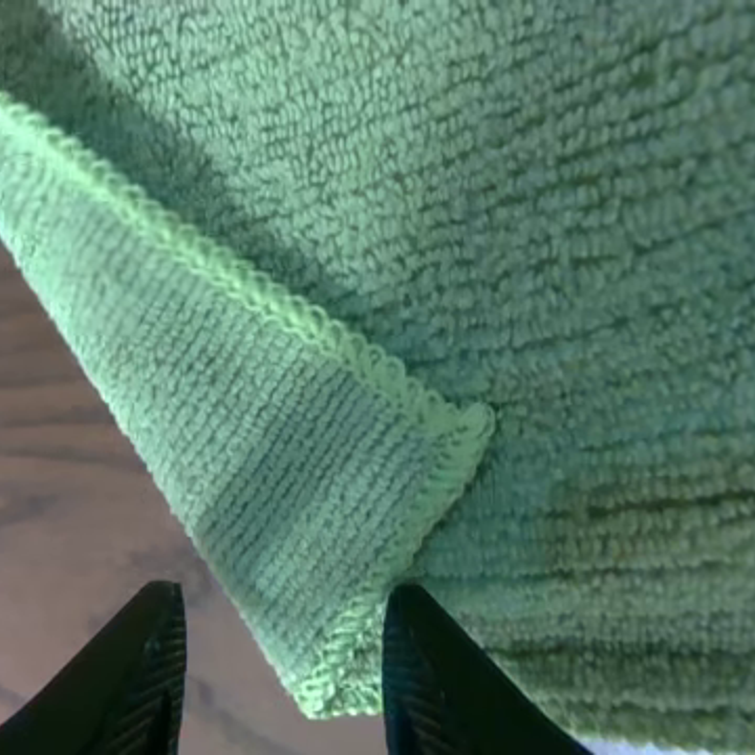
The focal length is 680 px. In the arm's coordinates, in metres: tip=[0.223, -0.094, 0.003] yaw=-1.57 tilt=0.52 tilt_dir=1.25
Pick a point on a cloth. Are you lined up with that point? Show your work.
Cloth: at (479, 261)
Spot straight below the gripper: (296, 589)
Offset right in the picture ≈ 0.021 m
Offset up in the picture ≈ 0.050 m
Picture right, in the arm's axes = (cos(yaw), sin(yaw)) = (cos(-1.57), sin(-1.57)) = (0.001, -1.000)
Picture up, in the arm's axes = (-sin(yaw), cos(yaw)) = (1.000, 0.001)
Move = offset right × picture right + offset up × picture up = 0.021 × (0.001, -1.000) + 0.050 × (1.000, 0.001) = (0.050, -0.021) m
Target = tip + move = (0.223, -0.094) + (0.050, -0.021) = (0.273, -0.115) m
Distance to move = √(0.050² + (-0.021)²) = 0.054 m
Lined up (within 0.02 m)? 0.054 ≥ 0.02, so no
